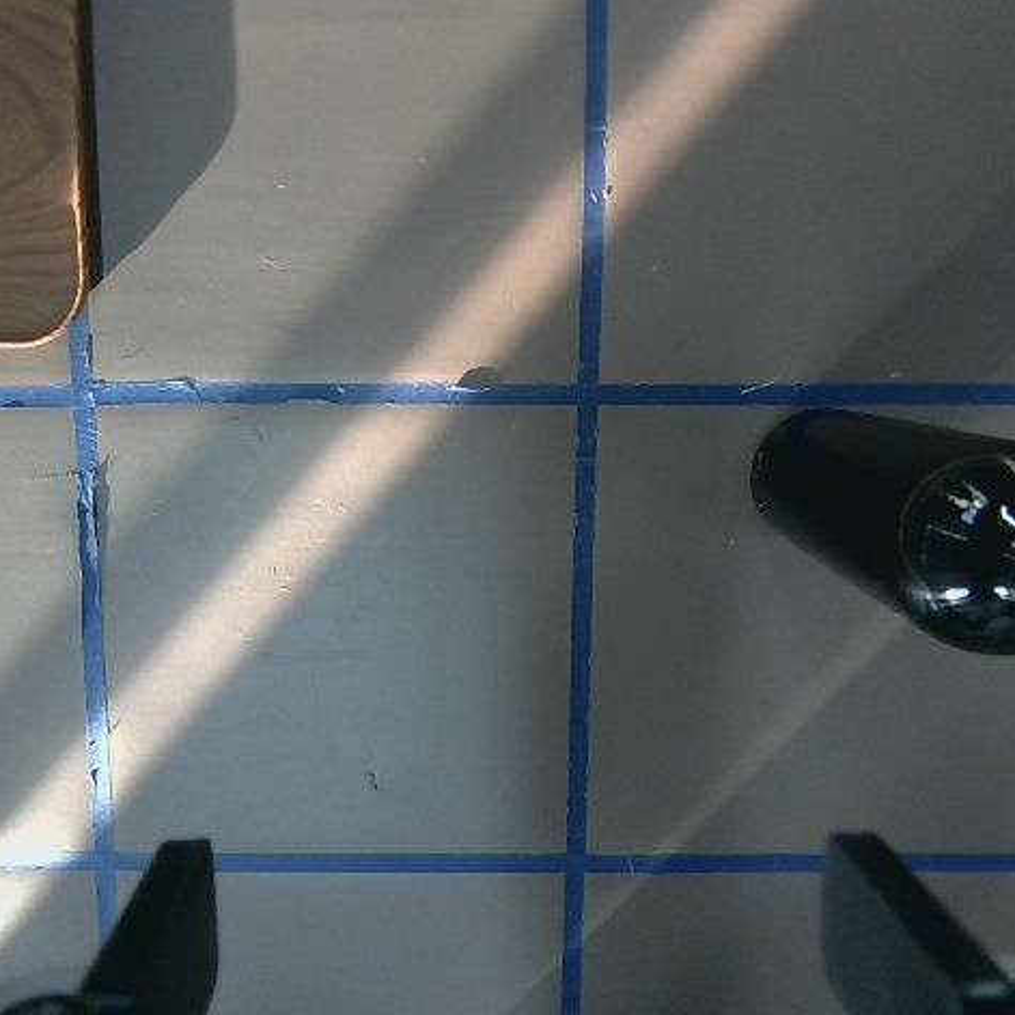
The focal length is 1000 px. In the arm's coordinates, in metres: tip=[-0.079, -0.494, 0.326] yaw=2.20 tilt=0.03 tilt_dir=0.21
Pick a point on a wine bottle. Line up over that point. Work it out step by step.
Wine bottle: pixel (981, 535)
Spot straight below the gripper: (469, 529)
Error right in the picture ≈ 0.155 m
Error up in the picture ≈ 0.024 m
Picture right, in the arm's axes = (cos(yaw), sin(yaw)) = (cos(2.20), sin(2.20)) = (-0.589, 0.808)
Picture up, in the arm's axes = (-sin(yaw), cos(yaw)) = (-0.808, -0.589)
Move = error right × picture right + error up × picture up = 0.155 × (-0.589, 0.808) + 0.024 × (-0.808, -0.589) = (-0.111, 0.111) m
Goal = tip + move = (-0.079, -0.494) + (-0.111, 0.111) = (-0.190, -0.383) m
Distance to move = √((-0.111)² + 0.111²) = 0.157 m
Lined up before moving (within 0.02 m)? 0.157 ≥ 0.02, so no
